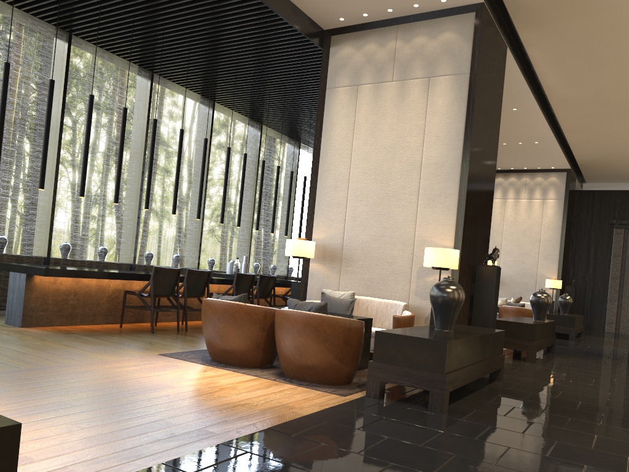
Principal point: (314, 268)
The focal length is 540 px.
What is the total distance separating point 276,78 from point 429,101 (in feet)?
10.2

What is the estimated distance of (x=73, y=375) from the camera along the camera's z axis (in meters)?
4.01

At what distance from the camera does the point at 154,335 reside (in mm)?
6471

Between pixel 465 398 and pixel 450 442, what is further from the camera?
pixel 465 398

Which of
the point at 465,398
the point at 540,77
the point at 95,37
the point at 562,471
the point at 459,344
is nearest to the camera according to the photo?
the point at 562,471

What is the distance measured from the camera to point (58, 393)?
11.5ft

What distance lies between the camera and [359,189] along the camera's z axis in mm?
6921

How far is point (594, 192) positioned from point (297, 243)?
12.9 meters

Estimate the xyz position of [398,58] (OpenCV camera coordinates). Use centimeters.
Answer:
(104, -260, 674)

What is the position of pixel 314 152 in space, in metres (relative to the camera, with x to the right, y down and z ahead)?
(0.00, -1.55, 7.28)

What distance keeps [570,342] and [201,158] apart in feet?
27.2

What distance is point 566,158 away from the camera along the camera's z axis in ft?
42.5

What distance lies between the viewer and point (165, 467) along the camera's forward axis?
94.6 inches

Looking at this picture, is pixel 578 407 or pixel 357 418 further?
pixel 578 407

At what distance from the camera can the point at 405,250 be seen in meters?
6.55

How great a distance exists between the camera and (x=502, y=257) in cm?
1459

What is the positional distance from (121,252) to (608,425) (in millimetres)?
7465

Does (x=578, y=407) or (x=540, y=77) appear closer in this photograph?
(x=578, y=407)

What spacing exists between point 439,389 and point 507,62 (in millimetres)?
5734

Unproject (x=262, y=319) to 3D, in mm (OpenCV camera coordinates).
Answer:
(-465, 457, 4871)

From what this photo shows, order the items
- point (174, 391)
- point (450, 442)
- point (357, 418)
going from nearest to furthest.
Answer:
1. point (450, 442)
2. point (357, 418)
3. point (174, 391)

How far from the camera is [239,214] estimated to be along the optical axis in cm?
924

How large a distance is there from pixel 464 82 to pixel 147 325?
16.7 feet
